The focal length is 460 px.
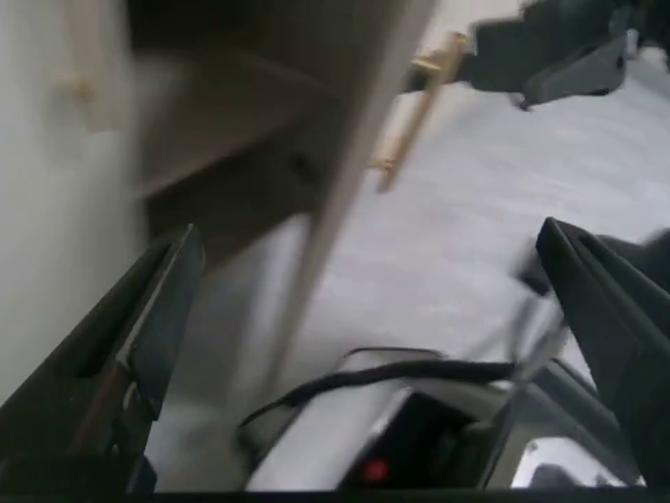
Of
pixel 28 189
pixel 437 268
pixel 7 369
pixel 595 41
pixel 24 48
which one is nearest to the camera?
pixel 595 41

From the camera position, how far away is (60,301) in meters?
0.590

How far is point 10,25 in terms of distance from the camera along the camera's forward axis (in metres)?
0.342

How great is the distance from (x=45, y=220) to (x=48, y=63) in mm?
178

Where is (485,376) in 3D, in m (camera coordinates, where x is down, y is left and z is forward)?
(0.181, -0.217, 0.656)

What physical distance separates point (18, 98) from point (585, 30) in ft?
1.417

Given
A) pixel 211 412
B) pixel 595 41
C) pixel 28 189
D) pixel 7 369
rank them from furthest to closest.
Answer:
pixel 211 412, pixel 7 369, pixel 28 189, pixel 595 41

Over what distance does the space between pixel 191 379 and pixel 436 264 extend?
0.594m

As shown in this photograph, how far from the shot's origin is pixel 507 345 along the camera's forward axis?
1.002m

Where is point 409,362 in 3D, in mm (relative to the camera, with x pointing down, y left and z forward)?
(155, -104, 635)

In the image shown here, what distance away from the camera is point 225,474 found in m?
0.704

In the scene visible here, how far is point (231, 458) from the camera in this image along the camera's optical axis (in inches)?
28.30

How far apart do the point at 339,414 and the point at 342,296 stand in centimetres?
40.3

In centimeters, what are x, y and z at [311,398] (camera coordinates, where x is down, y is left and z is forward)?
(18.2, 2.8, 56.4)

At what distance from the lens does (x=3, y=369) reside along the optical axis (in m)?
0.600

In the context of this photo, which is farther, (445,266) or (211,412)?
(445,266)

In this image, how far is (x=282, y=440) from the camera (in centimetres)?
52.5

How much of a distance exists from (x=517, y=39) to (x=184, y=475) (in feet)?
2.314

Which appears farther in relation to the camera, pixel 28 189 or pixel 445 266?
pixel 445 266

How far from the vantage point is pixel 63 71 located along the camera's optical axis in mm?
396

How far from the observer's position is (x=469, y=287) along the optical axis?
1059 millimetres

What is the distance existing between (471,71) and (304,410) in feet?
1.354

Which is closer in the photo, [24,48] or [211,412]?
[24,48]
